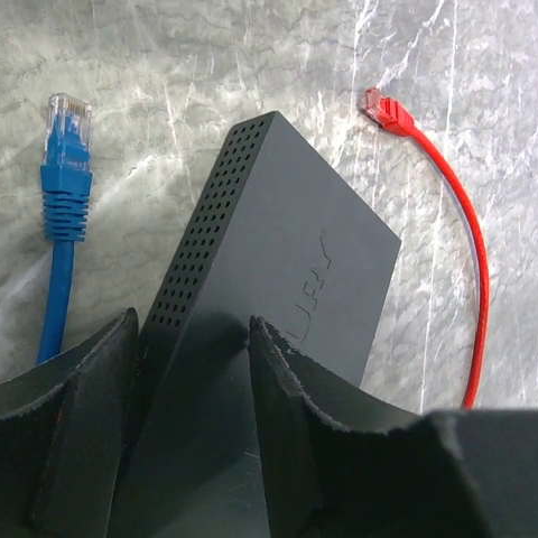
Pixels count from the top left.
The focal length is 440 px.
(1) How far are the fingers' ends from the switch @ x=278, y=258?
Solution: 1.6 inches
